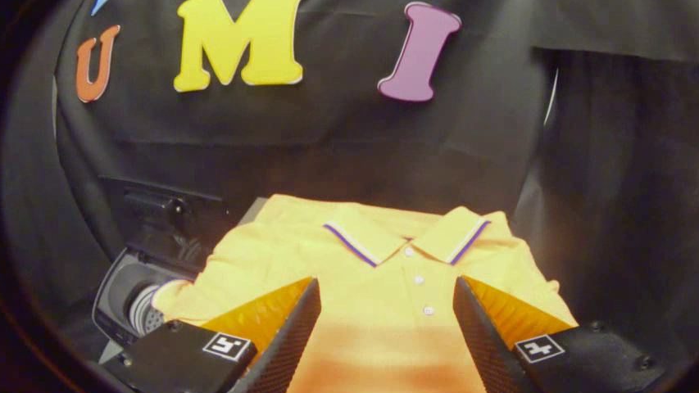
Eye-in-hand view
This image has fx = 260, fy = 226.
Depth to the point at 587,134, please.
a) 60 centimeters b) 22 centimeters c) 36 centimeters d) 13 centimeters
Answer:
c
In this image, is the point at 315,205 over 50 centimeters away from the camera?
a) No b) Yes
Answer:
a
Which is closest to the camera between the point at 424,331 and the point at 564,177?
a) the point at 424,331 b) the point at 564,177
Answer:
a
